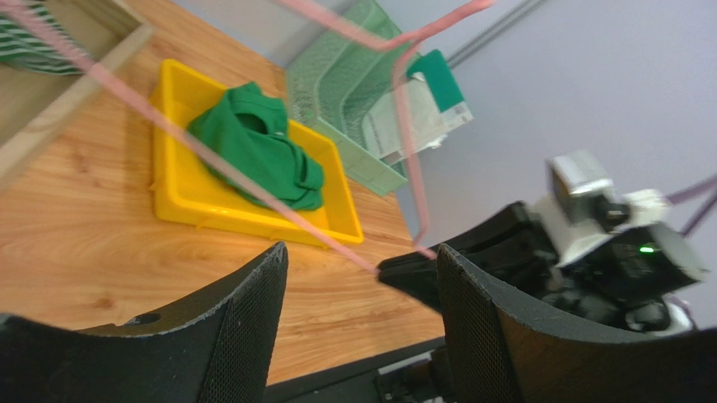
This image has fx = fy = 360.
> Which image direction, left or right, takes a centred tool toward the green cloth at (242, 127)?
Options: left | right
left
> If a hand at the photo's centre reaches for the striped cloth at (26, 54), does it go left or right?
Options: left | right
left
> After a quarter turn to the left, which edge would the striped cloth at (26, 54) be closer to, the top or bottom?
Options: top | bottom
bottom
